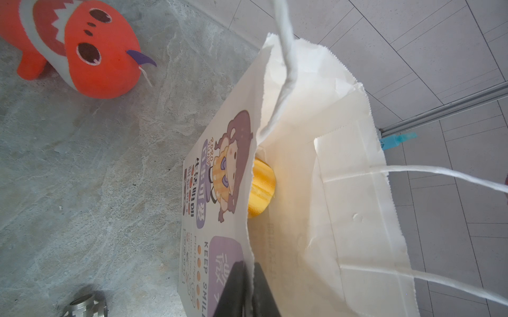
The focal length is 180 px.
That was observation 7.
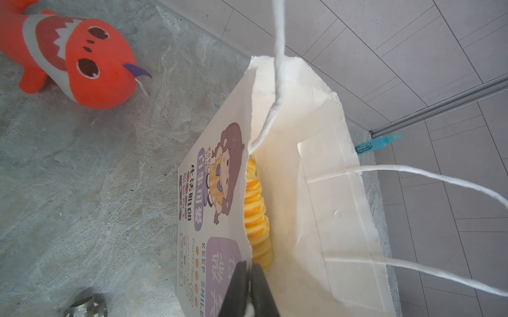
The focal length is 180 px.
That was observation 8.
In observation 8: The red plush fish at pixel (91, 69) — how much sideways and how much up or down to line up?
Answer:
8.1 inches to the left and 3.6 inches up
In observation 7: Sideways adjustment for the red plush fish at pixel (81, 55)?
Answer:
7.8 inches to the left
